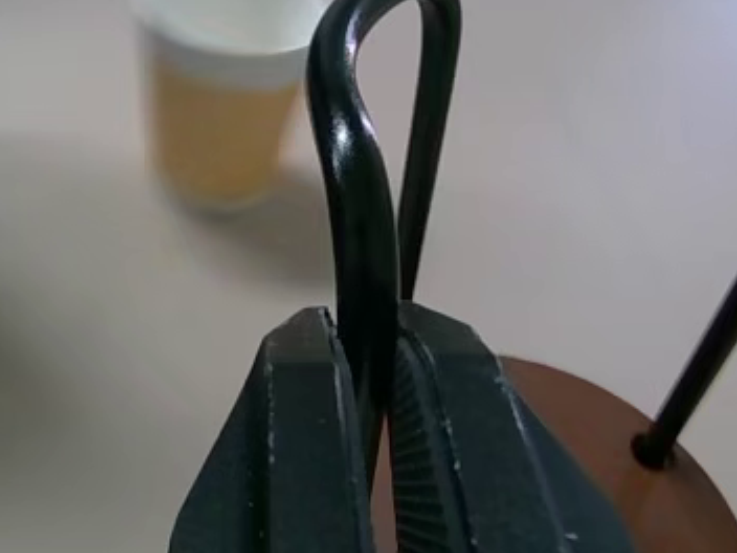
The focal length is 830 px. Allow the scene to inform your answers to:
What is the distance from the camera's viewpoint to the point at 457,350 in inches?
3.28

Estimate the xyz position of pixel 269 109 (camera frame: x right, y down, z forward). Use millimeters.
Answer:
(-38, -63, 312)

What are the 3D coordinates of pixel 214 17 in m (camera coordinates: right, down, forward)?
(-0.062, -0.104, 0.325)

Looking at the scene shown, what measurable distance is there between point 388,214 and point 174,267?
24.1 cm

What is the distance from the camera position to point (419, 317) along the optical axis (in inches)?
3.54

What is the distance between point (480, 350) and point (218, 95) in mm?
237

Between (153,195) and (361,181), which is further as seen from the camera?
(153,195)

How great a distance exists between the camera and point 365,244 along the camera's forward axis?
88 mm

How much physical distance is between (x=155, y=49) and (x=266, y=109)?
47 mm

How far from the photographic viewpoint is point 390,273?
0.089 metres

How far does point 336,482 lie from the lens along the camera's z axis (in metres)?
0.066

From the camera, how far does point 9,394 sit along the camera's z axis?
10.01 inches

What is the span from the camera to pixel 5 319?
0.275 m

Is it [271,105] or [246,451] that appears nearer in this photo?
[246,451]

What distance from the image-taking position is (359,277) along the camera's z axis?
0.088m

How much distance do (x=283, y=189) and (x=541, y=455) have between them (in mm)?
302

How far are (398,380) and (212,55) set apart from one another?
227 millimetres

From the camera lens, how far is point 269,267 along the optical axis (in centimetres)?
33.2

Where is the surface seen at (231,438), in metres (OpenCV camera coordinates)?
(-0.012, 0.015, 0.074)
